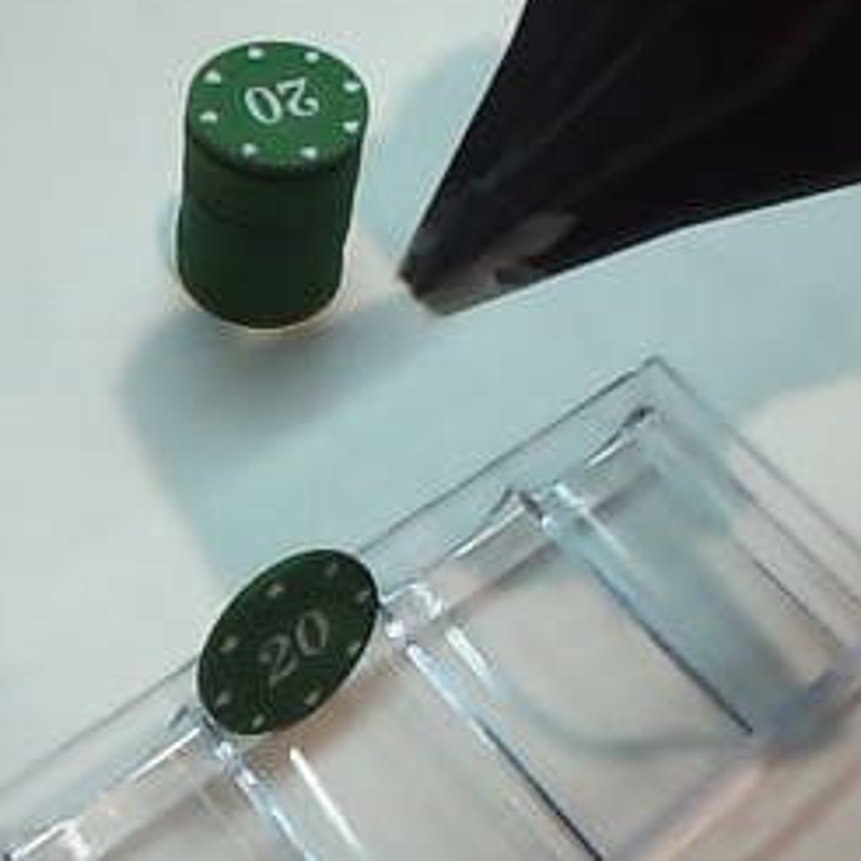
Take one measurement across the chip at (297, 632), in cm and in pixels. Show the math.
True size ≈ 3.8 cm
Endpoints: (211, 719), (365, 565)
Size in the image = √((365 - 211)² + (719 - 565)²) = 218 px
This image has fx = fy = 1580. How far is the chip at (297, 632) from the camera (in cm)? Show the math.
Depth = focal length · true size / size in the image = 1580 · 3.8 / 218 = 27.5 cm
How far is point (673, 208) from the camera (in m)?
0.231
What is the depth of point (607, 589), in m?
0.329
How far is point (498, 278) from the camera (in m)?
0.234
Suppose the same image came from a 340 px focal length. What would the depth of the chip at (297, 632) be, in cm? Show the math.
Depth = focal length · true size / size in the image = 340 · 3.8 / 218 = 5.9 cm
